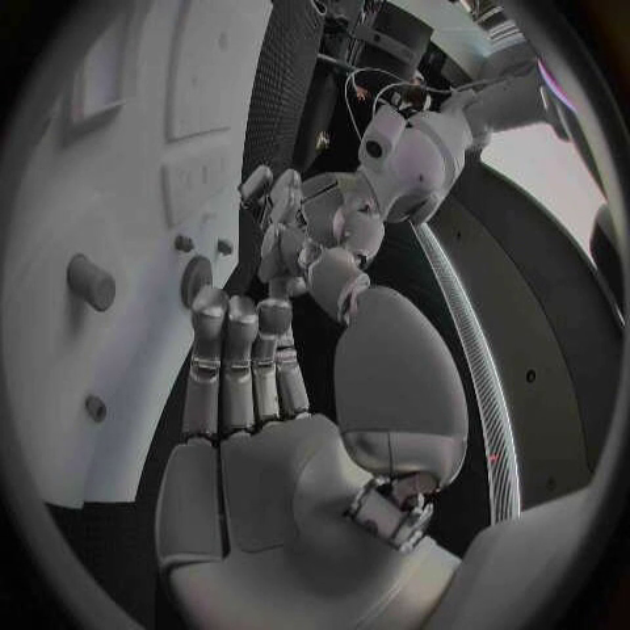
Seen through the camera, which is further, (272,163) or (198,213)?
(272,163)

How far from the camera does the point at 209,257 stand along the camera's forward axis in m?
0.240

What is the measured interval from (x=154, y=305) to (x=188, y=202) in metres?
0.093

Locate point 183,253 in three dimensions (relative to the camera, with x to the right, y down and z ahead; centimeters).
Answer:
(-14.9, -5.6, 17.2)

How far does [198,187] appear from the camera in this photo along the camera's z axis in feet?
0.501

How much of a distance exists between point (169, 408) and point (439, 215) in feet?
8.940

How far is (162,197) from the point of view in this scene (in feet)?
0.366

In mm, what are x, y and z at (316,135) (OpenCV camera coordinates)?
(49, -1008, 1014)

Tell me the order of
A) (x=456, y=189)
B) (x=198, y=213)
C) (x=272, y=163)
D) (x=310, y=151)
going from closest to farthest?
(x=198, y=213)
(x=272, y=163)
(x=310, y=151)
(x=456, y=189)

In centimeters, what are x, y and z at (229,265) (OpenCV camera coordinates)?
(-15.9, -7.5, 32.3)

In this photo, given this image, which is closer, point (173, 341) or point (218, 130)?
point (218, 130)

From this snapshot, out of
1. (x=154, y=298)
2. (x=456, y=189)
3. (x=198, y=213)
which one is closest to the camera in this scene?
(x=154, y=298)

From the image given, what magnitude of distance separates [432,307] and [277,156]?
1.649 m

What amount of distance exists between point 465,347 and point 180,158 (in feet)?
6.655

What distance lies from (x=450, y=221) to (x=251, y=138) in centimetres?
235.1

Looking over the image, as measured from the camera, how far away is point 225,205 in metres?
0.236

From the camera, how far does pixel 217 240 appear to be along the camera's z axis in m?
0.249

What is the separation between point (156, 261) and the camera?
0.429 feet

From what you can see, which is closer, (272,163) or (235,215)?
(235,215)

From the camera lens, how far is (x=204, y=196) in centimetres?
16.9

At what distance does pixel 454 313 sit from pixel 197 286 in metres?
2.087

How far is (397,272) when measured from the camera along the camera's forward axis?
150.3 centimetres

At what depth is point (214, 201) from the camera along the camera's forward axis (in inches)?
8.03
